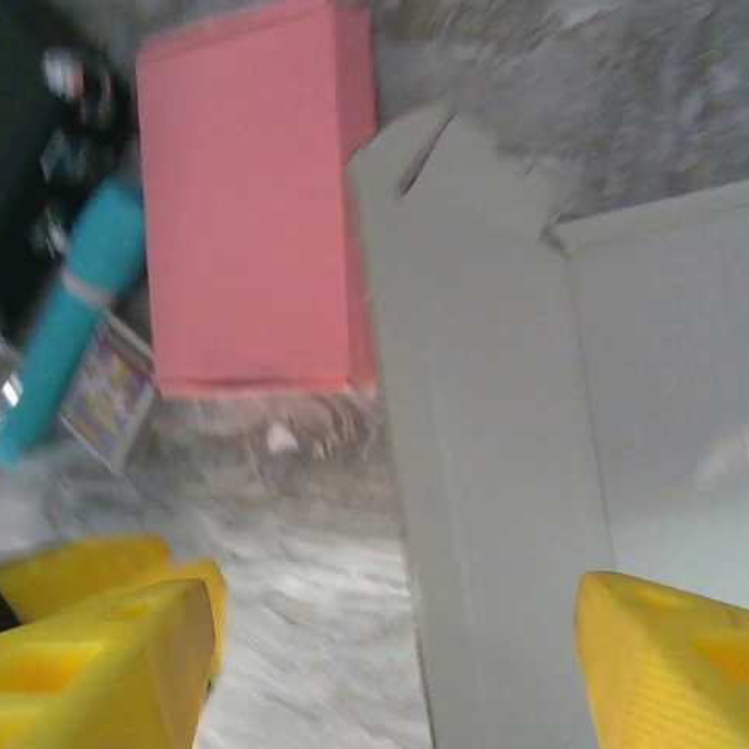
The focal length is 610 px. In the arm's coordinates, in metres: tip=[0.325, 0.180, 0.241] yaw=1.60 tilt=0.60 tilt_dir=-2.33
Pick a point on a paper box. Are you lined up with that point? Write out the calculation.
Paper box: pixel (511, 468)
Spot straight below the gripper: (590, 433)
Error right in the image ≈ -0.012 m
Error up in the image ≈ 0.000 m
Image right, in the arm's axes = (cos(yaw), sin(yaw)) = (cos(1.60), sin(1.60)) = (-0.029, 1.000)
Image up, in the arm's axes = (-sin(yaw), cos(yaw)) = (-1.000, -0.029)
Move = error right · image right + error up · image up = -0.012 · (-0.029, 1.000) + 0.000 · (-1.000, -0.029) = (0.000, -0.012) m
New position = tip + move = (0.325, 0.180) + (0.000, -0.012) = (0.325, 0.168) m
Length of the move = √(0.000² + (-0.012)²) = 0.012 m
Lined up (within 0.02 m)? 0.012 < 0.02, so yes
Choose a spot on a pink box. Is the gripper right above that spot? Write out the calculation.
Pink box: pixel (253, 203)
Spot straight below the gripper: (590, 433)
Error right in the image ≈ -0.167 m
Error up in the image ≈ 0.123 m
Image right, in the arm's axes = (cos(yaw), sin(yaw)) = (cos(1.60), sin(1.60)) = (-0.029, 1.000)
Image up, in the arm's axes = (-sin(yaw), cos(yaw)) = (-1.000, -0.029)
Move = error right · image right + error up · image up = -0.167 · (-0.029, 1.000) + 0.123 · (-1.000, -0.029) = (-0.118, -0.171) m
New position = tip + move = (0.325, 0.180) + (-0.118, -0.171) = (0.207, 0.009) m
Length of the move = √((-0.118)² + (-0.171)²) = 0.208 m
Lined up (within 0.02 m)? 0.208 ≥ 0.02, so no
